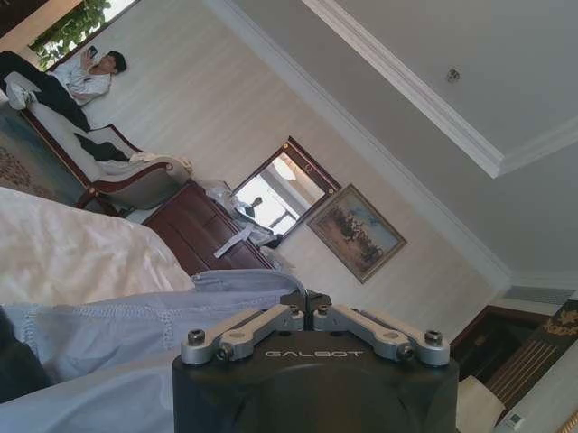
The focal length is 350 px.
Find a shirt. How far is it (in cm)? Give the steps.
Position in the image: (70, 76)
Endpoints: (66, 62), (99, 95)
Size in the image = sqrt((99 - 66)^2 + (95 - 62)^2) = 47 px
Physical size: about 46.8 cm
Distance from the camera = focal length * physical size / size in the image = 350 * 46.8 / 47 = 348.5 cm
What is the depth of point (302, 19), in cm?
299.3
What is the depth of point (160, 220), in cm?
308.6
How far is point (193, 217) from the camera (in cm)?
308.4
